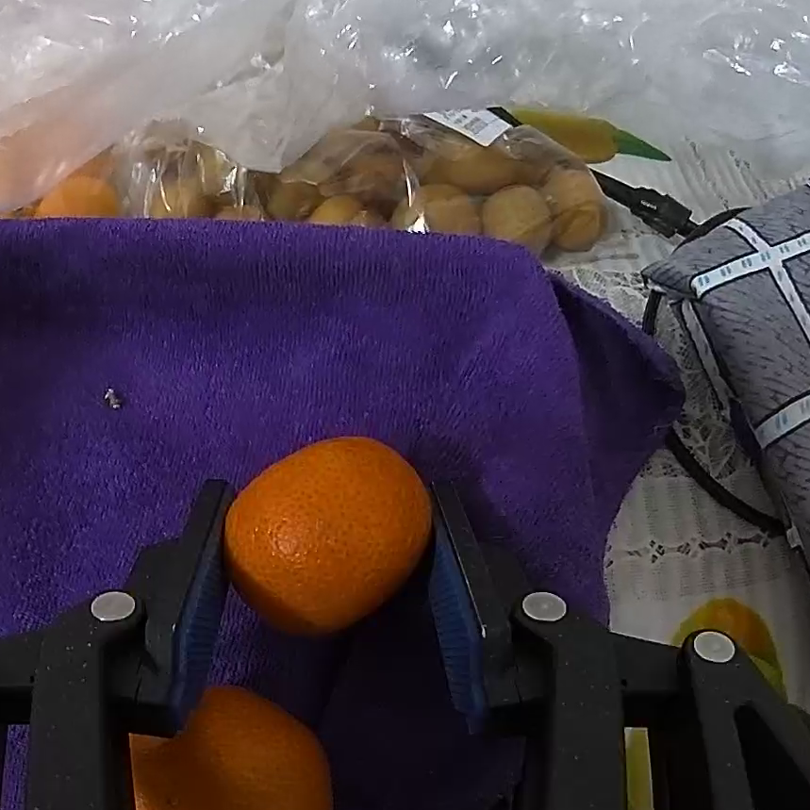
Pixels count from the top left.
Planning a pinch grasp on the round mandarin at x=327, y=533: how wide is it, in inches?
1.5
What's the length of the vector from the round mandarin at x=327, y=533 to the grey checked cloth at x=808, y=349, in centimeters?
13.0
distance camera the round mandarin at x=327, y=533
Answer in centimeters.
9.3
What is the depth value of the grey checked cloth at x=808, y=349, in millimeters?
113
